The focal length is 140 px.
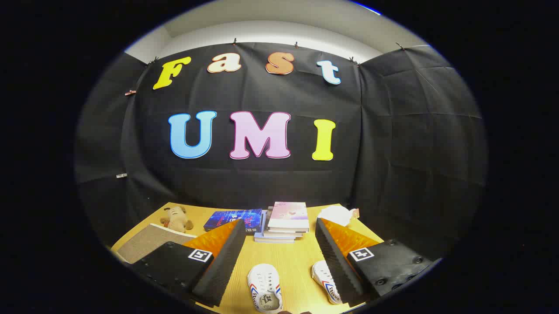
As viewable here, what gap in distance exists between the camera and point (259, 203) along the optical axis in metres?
0.882

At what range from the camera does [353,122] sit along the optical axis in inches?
37.92

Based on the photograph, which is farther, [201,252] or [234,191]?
[234,191]

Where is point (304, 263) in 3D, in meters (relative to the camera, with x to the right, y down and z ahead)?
(0.071, 0.394, 0.369)

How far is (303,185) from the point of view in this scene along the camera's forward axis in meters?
0.931

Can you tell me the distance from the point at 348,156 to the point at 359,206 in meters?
0.481

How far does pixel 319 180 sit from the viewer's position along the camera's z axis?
955mm

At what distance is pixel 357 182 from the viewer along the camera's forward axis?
103.6cm

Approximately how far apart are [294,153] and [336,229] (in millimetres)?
787

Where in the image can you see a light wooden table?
(292, 261)

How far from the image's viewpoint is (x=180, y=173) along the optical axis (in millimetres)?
755

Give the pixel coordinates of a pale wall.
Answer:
(270, 30)

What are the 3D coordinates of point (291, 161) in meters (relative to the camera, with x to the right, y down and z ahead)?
(0.052, -0.011, 0.891)

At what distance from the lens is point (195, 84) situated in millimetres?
679

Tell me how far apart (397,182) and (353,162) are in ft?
1.283

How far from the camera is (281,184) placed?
0.897 meters

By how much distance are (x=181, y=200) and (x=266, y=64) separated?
1258 millimetres

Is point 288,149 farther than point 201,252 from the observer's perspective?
Yes

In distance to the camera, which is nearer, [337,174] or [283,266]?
[283,266]
